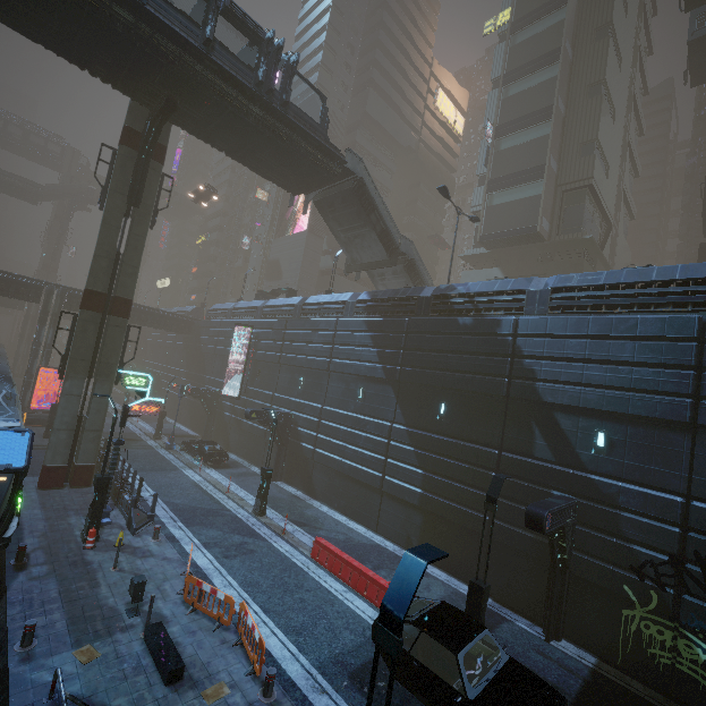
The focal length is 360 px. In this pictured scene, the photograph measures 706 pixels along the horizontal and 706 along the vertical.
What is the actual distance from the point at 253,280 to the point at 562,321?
53720mm

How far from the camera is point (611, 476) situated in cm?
1329

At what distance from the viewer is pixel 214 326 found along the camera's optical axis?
38.4 m

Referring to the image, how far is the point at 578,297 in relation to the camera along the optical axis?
604 inches

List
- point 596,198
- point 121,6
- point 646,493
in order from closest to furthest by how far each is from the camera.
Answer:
point 646,493 → point 121,6 → point 596,198

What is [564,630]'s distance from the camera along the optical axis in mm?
13248

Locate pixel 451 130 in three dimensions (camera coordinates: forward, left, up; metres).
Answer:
(66.45, -18.00, 40.64)

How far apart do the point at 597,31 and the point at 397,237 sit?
32.3 metres

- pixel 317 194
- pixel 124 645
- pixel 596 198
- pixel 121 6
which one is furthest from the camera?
pixel 596 198

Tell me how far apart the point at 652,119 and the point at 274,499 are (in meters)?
109

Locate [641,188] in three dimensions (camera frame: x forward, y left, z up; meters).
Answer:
(78.77, -62.22, 35.42)

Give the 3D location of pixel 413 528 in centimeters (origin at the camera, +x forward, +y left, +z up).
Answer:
(1821, -300, -879)

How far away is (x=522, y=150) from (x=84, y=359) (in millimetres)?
40671

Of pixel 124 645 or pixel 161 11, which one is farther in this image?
pixel 161 11

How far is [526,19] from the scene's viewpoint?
38.1 m

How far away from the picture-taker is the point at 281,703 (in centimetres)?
861

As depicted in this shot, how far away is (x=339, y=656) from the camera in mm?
10395

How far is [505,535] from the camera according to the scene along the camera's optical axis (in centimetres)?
1498

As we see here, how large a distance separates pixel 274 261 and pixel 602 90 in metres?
42.0

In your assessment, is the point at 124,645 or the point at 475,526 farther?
the point at 475,526

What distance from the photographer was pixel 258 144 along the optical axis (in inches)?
808

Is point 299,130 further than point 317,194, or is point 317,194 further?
point 317,194

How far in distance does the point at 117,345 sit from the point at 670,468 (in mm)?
24739
